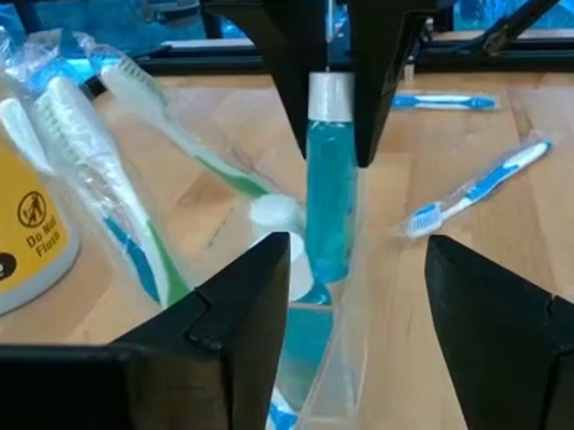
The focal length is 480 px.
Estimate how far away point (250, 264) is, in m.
0.086
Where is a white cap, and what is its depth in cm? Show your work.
Location: (329, 84)
Edge pixels: (331, 72), (331, 121)
Size in pixels = 121 − 72 = 49 px
Physical size ≈ 1.9 cm
Depth = focal length × physical size ÷ size in pixels = 480 × 1.9 ÷ 49 = 18.6 cm
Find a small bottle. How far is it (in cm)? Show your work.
Location: (332, 153)
Edge pixels: (330, 282), (333, 72)
Size in pixels = √((333 − 330)² + (282 − 72)²) = 210 px
Physical size ≈ 9.0 cm
Depth = focal length × physical size ÷ size in pixels = 480 × 9.0 ÷ 210 = 20.6 cm
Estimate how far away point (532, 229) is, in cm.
32.6
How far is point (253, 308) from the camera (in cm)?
7.0
